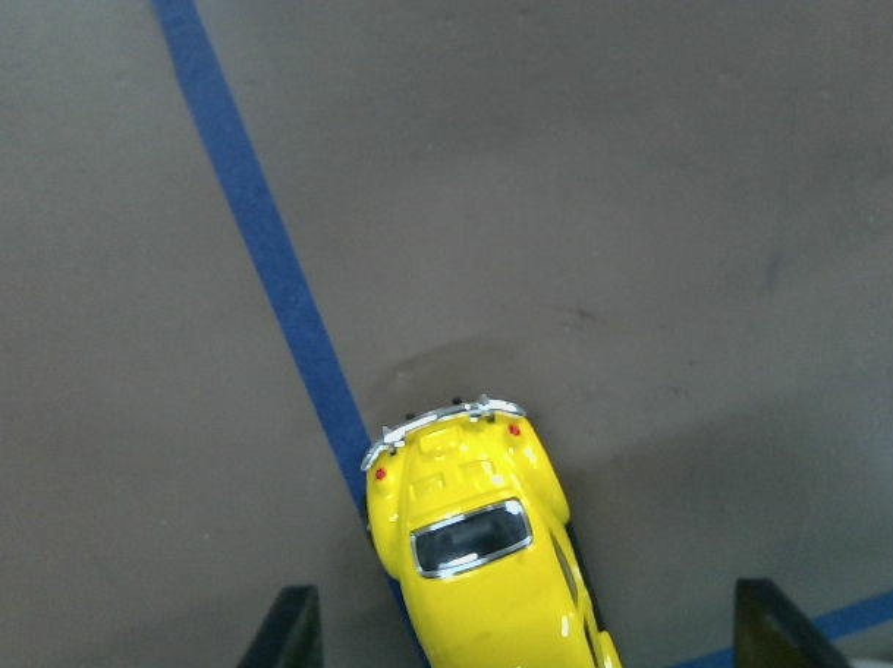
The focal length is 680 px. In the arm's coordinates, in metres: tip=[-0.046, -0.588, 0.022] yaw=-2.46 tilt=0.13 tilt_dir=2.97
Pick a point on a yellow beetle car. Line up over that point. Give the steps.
Yellow beetle car: at (484, 588)
Where the gripper would land: (522, 596)
Error right in the picture ~ -0.009 m
Error up in the picture ~ 0.013 m
Picture right, in the arm's axes = (cos(yaw), sin(yaw)) = (cos(-2.46), sin(-2.46)) = (-0.777, -0.630)
Picture up, in the arm's axes = (-sin(yaw), cos(yaw)) = (0.630, -0.777)
Move = error right * picture right + error up * picture up = -0.009 * (-0.777, -0.630) + 0.013 * (0.630, -0.777) = (0.015, -0.004) m
Goal = tip + move = (-0.046, -0.588) + (0.015, -0.004) = (-0.031, -0.592) m
Distance to move = sqrt(0.015**2 + (-0.004)**2) = 0.016 m
Lined up to begin with (within 0.02 m)? 0.016 < 0.02, so yes
